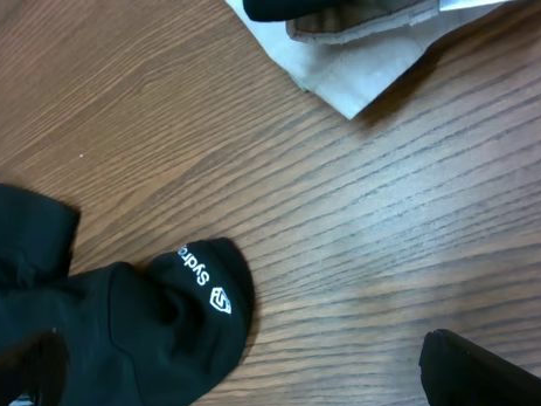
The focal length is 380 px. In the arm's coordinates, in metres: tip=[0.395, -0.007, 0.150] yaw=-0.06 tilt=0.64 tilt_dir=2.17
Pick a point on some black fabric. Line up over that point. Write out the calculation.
Black fabric: pixel (151, 329)
Spot straight below the gripper: (349, 280)
Error right in the image ≈ -0.125 m
Error up in the image ≈ -0.037 m
Image right, in the arm's axes = (cos(yaw), sin(yaw)) = (cos(-0.06), sin(-0.06)) = (0.998, -0.060)
Image up, in the arm's axes = (-sin(yaw), cos(yaw)) = (0.060, 0.998)
Move = error right × image right + error up × image up = -0.125 × (0.998, -0.060) + (-0.037) × (0.060, 0.998) = (-0.127, -0.029) m
Goal = tip + move = (0.395, -0.007) + (-0.127, -0.029) = (0.268, -0.036) m
Length of the move = √((-0.127)² + (-0.029)²) = 0.130 m
Lined up already (within 0.02 m)? 0.130 ≥ 0.02, so no
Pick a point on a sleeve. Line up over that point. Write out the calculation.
Sleeve: pixel (11, 238)
Spot straight below the gripper: (349, 280)
Error right in the image ≈ -0.307 m
Error up in the image ≈ 0.023 m
Image right, in the arm's axes = (cos(yaw), sin(yaw)) = (cos(-0.06), sin(-0.06)) = (0.998, -0.060)
Image up, in the arm's axes = (-sin(yaw), cos(yaw)) = (0.060, 0.998)
Move = error right × image right + error up × image up = -0.307 × (0.998, -0.060) + 0.023 × (0.060, 0.998) = (-0.305, 0.041) m
Goal = tip + move = (0.395, -0.007) + (-0.305, 0.041) = (0.090, 0.034) m
Length of the move = √((-0.305)² + 0.041²) = 0.308 m
Lined up already (within 0.02 m)? 0.308 ≥ 0.02, so no
